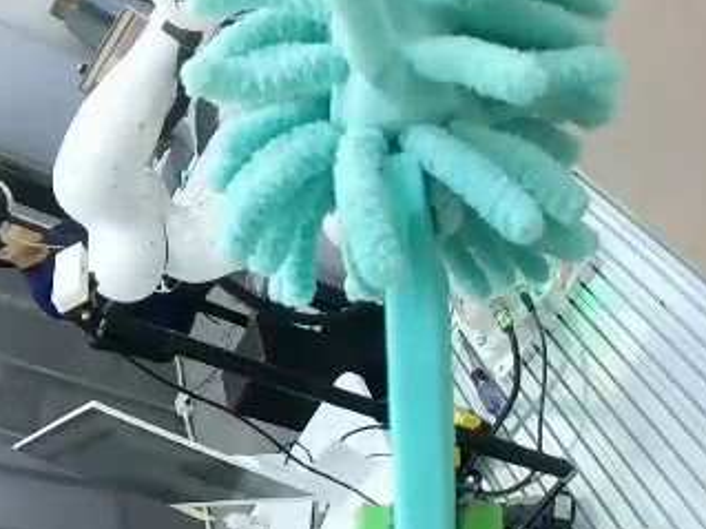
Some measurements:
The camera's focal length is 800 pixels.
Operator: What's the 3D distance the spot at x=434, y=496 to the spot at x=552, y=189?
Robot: Approximately 4.9 centimeters.
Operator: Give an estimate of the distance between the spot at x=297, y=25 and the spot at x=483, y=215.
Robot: Approximately 4.3 centimeters.
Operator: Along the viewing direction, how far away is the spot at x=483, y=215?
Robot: Approximately 11.3 centimeters.
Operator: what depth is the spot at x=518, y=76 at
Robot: Approximately 10.7 centimeters.
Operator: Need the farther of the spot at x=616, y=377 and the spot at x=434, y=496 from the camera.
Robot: The spot at x=616, y=377.
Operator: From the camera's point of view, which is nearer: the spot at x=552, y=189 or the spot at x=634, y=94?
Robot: The spot at x=552, y=189.
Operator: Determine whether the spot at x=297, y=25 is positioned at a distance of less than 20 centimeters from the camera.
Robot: Yes.
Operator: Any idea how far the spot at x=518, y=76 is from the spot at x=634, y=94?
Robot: Approximately 88.8 centimeters.
